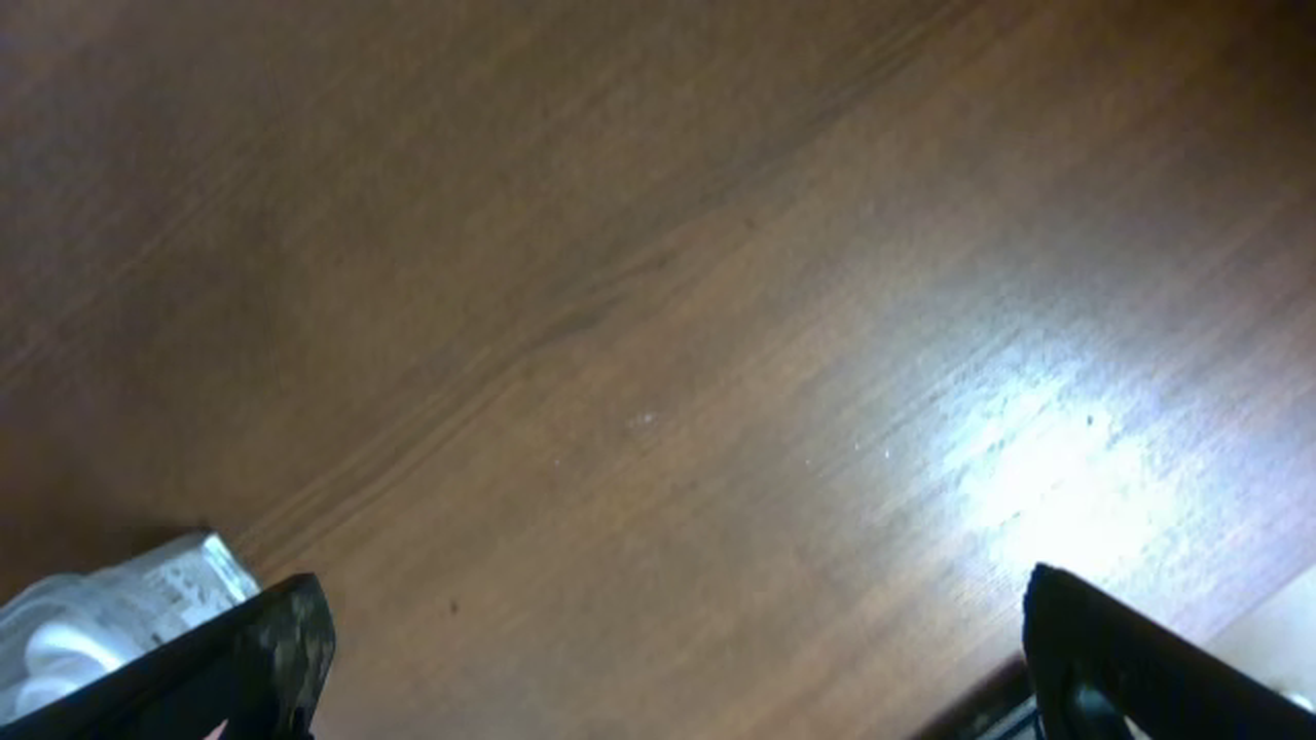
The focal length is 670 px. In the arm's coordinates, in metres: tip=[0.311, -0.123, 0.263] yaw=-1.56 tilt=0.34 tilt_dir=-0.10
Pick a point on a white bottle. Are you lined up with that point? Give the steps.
White bottle: at (85, 623)
Spot straight below the gripper: (635, 386)
Error right in the image ≈ -0.224 m
Error up in the image ≈ -0.086 m
Image right, in the arm's axes = (cos(yaw), sin(yaw)) = (cos(-1.56), sin(-1.56)) = (0.011, -1.000)
Image up, in the arm's axes = (-sin(yaw), cos(yaw)) = (1.000, 0.011)
Move = error right · image right + error up · image up = -0.224 · (0.011, -1.000) + (-0.086) · (1.000, 0.011) = (-0.088, 0.223) m
Goal = tip + move = (0.311, -0.123) + (-0.088, 0.223) = (0.223, 0.100) m
Length of the move = √((-0.088)² + 0.223²) = 0.240 m
Lined up (within 0.02 m)? 0.240 ≥ 0.02, so no
